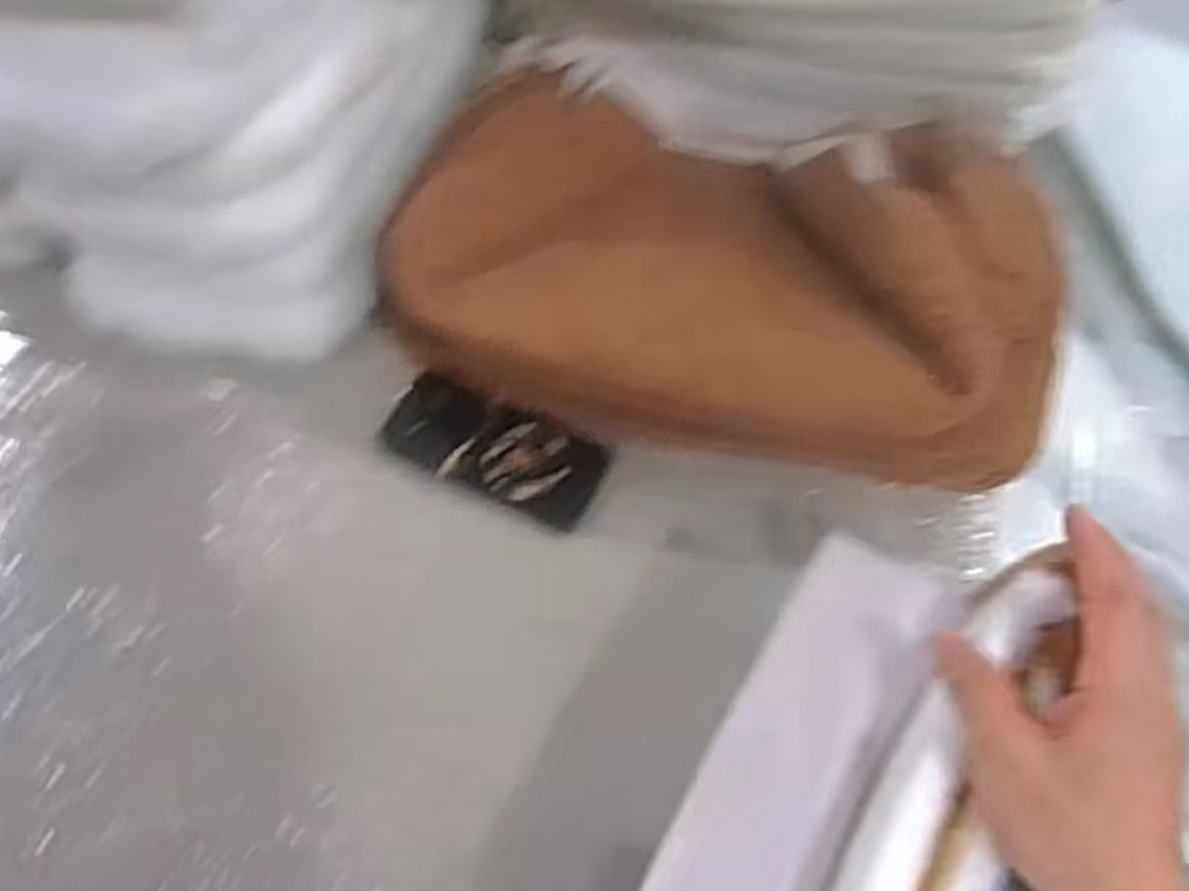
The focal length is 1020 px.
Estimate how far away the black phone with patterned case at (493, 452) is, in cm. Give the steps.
Opposite edges: (394, 406), (596, 496)
Real size ≈ 16.7 cm
Apparent size = √((596 − 394)² + (496 − 406)²) = 221 px
Depth = focal length × real size ÷ apparent size = 1020 × 16.7 ÷ 221 = 77.1 cm
